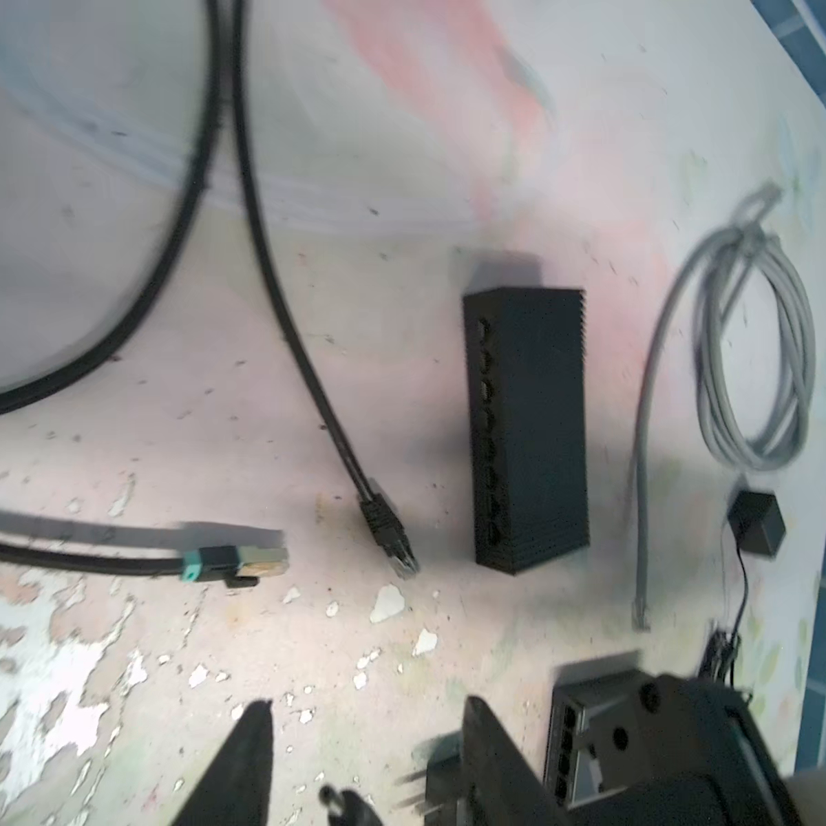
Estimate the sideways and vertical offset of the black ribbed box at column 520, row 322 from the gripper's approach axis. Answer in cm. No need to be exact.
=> Right 8 centimetres, up 4 centimetres.
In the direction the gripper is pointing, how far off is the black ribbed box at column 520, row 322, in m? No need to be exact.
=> 0.17 metres.
